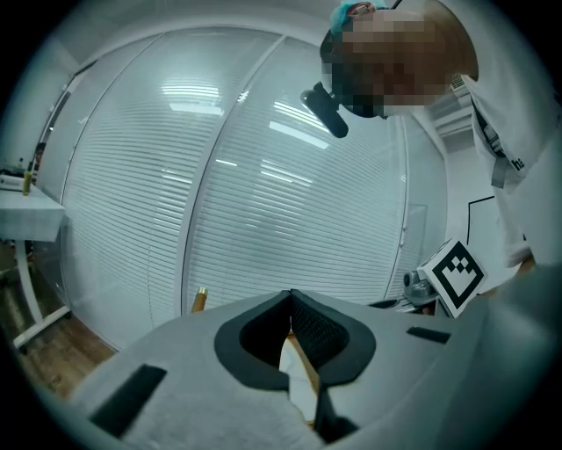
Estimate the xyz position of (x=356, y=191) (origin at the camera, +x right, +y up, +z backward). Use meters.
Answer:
(0.347, 0.167, -0.590)

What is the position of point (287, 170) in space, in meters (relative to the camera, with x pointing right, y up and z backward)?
(0.009, 0.218, -0.508)

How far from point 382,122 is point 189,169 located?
114.6cm

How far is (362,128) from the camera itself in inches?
23.48

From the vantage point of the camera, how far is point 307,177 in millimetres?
529

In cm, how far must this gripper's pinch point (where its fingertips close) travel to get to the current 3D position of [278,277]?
44.0

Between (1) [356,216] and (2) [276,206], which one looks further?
(1) [356,216]

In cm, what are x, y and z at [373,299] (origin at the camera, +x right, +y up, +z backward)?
(53.4, -44.7, -65.8)

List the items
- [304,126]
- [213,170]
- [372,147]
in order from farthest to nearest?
[372,147] > [304,126] > [213,170]

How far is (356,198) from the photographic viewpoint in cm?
59.1

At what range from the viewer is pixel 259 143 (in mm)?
475

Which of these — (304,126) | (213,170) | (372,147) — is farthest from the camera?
(372,147)

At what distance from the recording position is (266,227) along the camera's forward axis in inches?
19.67

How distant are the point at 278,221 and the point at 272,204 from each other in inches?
2.69

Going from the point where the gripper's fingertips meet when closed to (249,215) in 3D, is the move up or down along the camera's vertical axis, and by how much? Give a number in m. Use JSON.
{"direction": "up", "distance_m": 0.090}

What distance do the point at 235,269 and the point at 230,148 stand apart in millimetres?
464

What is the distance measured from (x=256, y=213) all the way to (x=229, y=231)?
0.12 meters

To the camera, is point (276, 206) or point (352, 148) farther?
point (352, 148)

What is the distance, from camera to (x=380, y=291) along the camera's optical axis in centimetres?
66.9

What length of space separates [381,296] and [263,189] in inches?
36.44

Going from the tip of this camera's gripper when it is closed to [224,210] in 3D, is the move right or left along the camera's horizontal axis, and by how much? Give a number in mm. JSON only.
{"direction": "left", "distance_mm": 231}

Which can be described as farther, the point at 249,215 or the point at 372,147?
the point at 372,147

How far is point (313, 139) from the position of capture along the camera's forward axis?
1.736 ft

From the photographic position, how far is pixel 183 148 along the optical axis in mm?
398

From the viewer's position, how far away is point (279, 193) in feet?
1.66

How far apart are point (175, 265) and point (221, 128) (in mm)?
561

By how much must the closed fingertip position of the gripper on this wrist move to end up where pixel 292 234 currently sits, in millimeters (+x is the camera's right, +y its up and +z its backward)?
(22, 19, -415)
